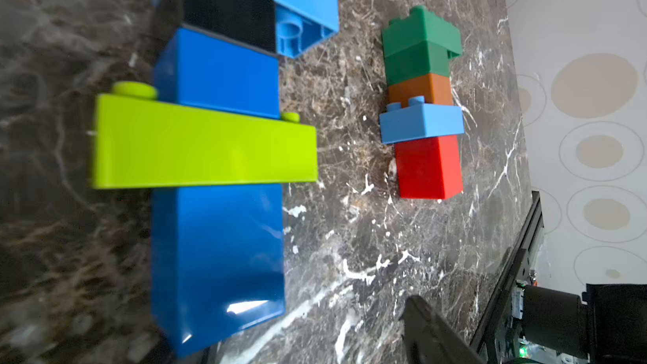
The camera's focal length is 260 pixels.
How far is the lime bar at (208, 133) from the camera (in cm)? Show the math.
Physical size ~ 6.3 cm
Edge pixels: (94, 136), (316, 131)
Apparent size = sqrt((316 - 94)**2 + (136 - 131)**2) = 222 px
Distance = focal length * physical size / apparent size = 260 * 6.3 / 222 = 7.4 cm
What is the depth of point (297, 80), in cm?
13.7
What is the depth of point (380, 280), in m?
0.17
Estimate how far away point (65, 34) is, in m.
0.08
